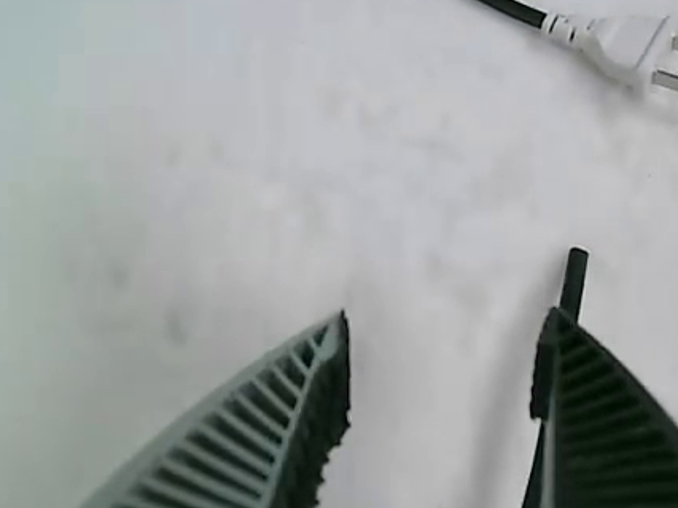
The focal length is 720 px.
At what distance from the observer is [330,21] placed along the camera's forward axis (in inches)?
9.72

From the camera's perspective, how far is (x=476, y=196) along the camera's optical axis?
0.21 m

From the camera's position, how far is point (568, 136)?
0.21 m

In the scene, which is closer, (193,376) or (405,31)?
(193,376)

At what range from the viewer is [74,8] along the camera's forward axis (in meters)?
0.28

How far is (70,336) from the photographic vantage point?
0.766 ft

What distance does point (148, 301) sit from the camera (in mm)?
230

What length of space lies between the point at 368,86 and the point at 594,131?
0.07 m

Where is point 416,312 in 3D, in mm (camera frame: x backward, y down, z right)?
(-203, 17, 22)

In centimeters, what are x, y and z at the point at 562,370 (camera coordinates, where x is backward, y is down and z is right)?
(-11.5, 1.9, 3.6)

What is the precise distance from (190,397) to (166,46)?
129mm

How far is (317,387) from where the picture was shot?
10.6 cm

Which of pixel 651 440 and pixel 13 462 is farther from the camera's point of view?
pixel 13 462

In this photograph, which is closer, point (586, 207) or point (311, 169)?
point (586, 207)

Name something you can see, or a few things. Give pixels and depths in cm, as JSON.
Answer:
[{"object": "loose two-prong plug", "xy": [627, 46], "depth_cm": 19.9}]

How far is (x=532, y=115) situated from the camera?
0.698 ft

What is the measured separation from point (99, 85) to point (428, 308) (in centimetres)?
15.1
